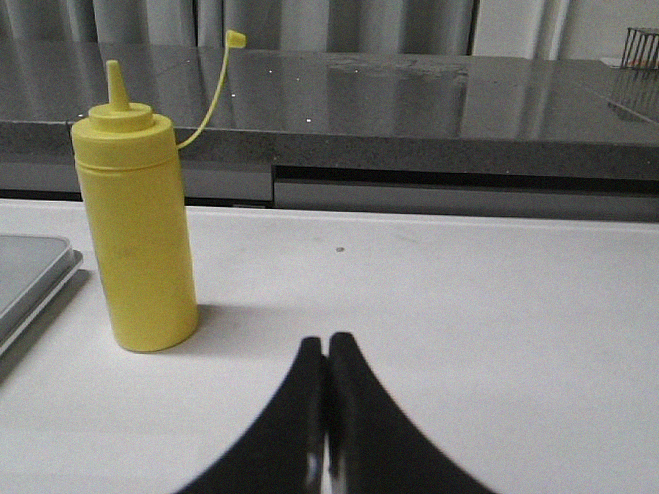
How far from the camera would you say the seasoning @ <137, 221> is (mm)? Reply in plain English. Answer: From the lens, the seasoning @ <137, 221> is about 322 millimeters away.
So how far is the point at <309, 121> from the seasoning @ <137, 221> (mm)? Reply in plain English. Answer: The direct distance between the point at <309, 121> and the seasoning @ <137, 221> works out to 314 millimeters.
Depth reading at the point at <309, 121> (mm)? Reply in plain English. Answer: The distance from the camera to the point at <309, 121> comes out to 593 millimeters.
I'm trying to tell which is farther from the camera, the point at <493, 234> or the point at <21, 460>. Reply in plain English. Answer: Of the point at <493, 234> and the point at <21, 460>, the more remote from the camera is the point at <493, 234>.
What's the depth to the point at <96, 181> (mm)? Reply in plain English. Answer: The point at <96, 181> lies at roughly 309 millimeters from the camera.
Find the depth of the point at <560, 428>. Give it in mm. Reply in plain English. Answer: Judging by eye, the point at <560, 428> is 320 millimeters from the camera.
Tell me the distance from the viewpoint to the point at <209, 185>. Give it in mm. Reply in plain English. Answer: Judging by eye, the point at <209, 185> is 604 millimeters from the camera.
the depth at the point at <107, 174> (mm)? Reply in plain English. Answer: The point at <107, 174> is at a depth of 306 millimeters.
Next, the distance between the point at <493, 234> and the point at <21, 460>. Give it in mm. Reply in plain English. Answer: The actual distance between the point at <493, 234> and the point at <21, 460> is close to 461 millimeters.
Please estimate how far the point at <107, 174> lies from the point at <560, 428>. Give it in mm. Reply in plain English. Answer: Going straight from the point at <107, 174> to the point at <560, 428> covers 320 millimeters.
